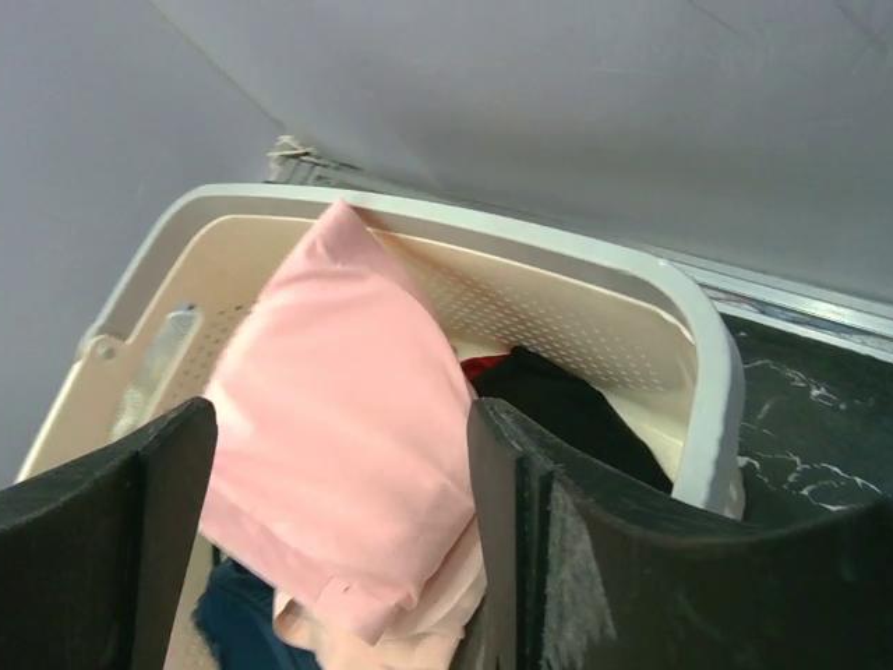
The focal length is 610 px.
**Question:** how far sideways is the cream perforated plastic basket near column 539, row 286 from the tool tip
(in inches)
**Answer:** About 3.3 in to the right.

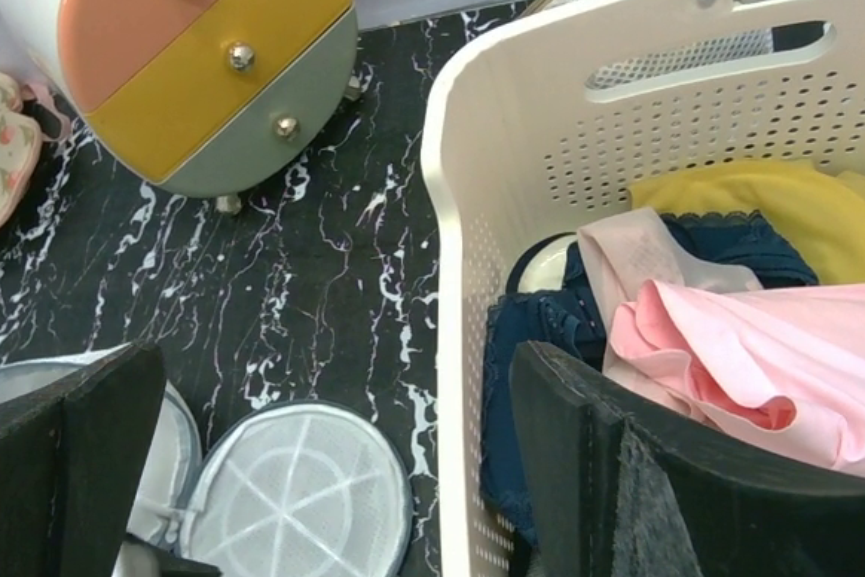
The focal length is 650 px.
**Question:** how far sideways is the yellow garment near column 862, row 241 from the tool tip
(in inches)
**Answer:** About 10.7 in to the right.

